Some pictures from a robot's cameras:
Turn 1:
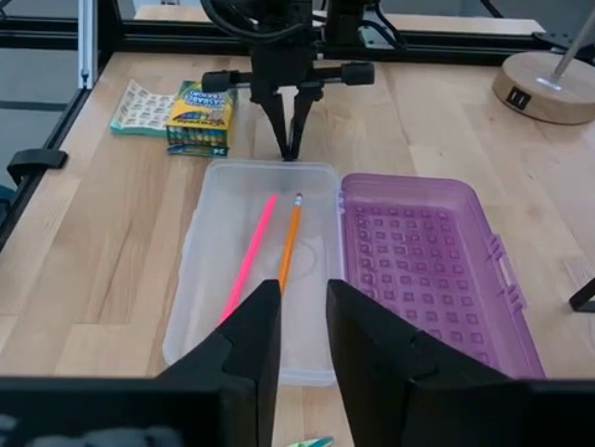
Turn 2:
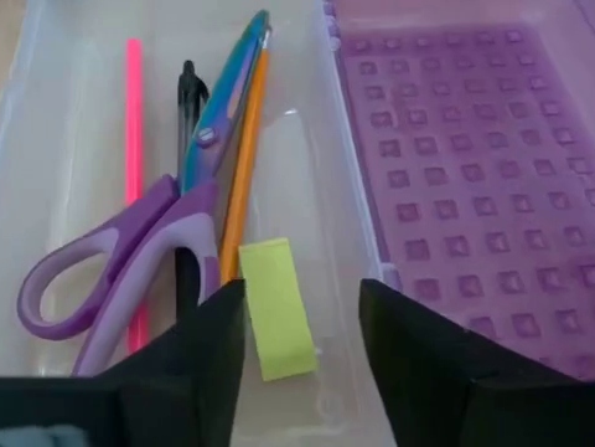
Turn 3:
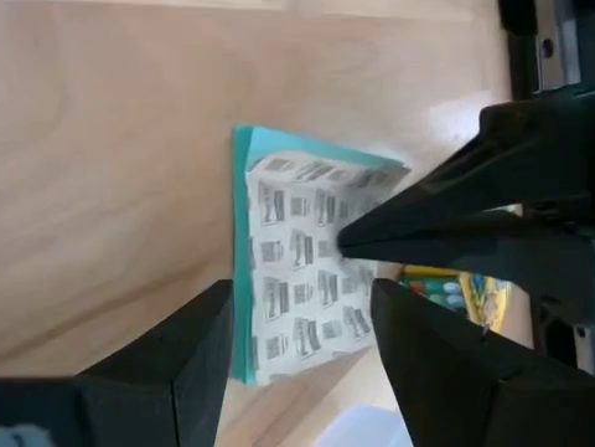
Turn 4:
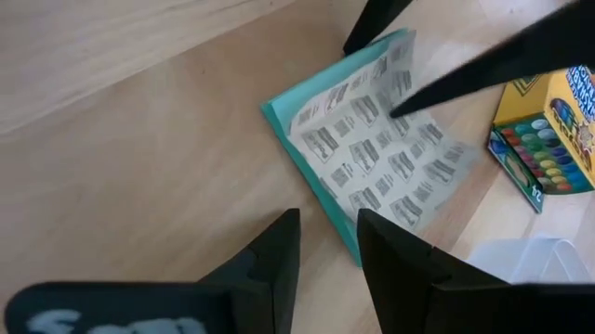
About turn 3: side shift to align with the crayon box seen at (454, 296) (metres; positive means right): +0.08
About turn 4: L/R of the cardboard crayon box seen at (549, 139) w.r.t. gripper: right
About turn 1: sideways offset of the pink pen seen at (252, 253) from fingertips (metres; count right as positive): -0.02
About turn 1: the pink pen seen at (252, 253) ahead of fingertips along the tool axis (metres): 0.24
